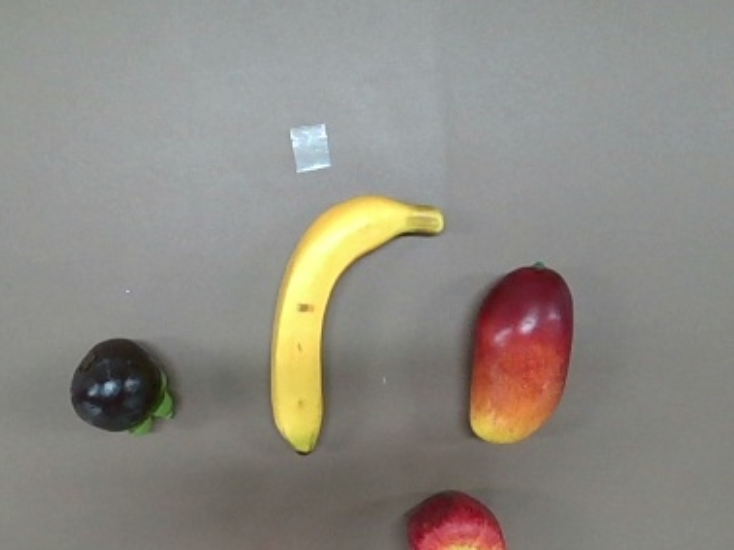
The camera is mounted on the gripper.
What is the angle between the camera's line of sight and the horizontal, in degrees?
~84 deg
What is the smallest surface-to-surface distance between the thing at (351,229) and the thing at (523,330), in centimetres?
~4.9 centimetres
